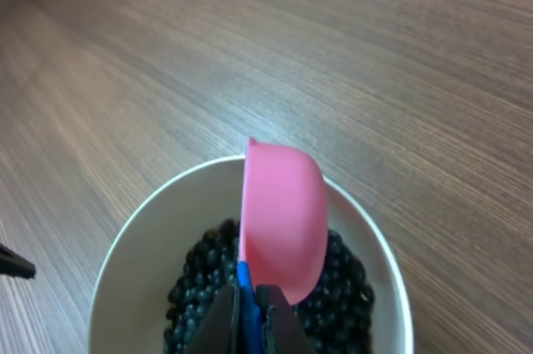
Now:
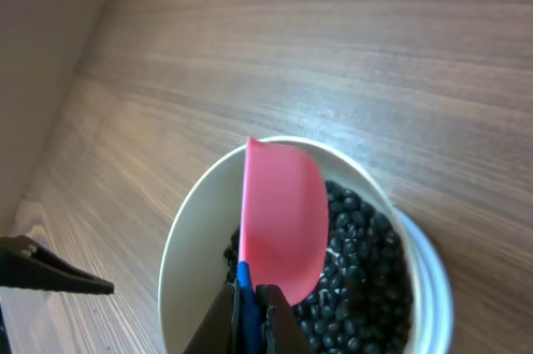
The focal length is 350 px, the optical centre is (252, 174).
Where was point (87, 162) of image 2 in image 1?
[13, 101]
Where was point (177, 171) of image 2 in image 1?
[127, 146]
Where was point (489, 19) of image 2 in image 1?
[481, 104]
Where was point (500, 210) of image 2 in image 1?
[451, 281]
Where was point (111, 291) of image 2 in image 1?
[31, 275]
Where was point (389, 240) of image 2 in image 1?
[359, 291]
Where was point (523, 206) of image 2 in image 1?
[472, 283]
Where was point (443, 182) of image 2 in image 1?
[406, 241]
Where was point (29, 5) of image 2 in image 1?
out of view
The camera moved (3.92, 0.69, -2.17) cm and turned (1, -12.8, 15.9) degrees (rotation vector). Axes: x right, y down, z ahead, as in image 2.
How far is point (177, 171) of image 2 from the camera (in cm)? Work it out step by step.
In image 1: (127, 146)
Lens distortion: small
With the camera's turn undone = (127, 146) rotated by (-1, 12.8, -15.9) degrees = (207, 176)
Disparity in x = 207 − 177 = 30 px
Pixels from centre = 207 − 252 = -45 px
Depth = (focal length × move right − pixels from centre × move ahead) / disparity = (350 × 3.92 − (-45) × (-2.17)) / 30 = (1372 − 97.65) / 30 = 1274.35 / 30 = 42.5 cm
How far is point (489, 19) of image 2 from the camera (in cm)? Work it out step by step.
In image 1: (481, 104)
Lens distortion: small
With the camera's turn undone = (481, 104) rotated by (-1, 12.8, -15.9) degrees = (576, 14)
Disparity in x = 576 − 489 = 87 px
Pixels from centre = 576 − 252 = 324 px
Depth = (focal length × move right − pixels from centre × move ahead) / disparity = (350 × 3.92 − 324 × (-2.17)) / 87 = (1372 − (-703.08)) / 87 = 2075.08 / 87 = 23.9 cm
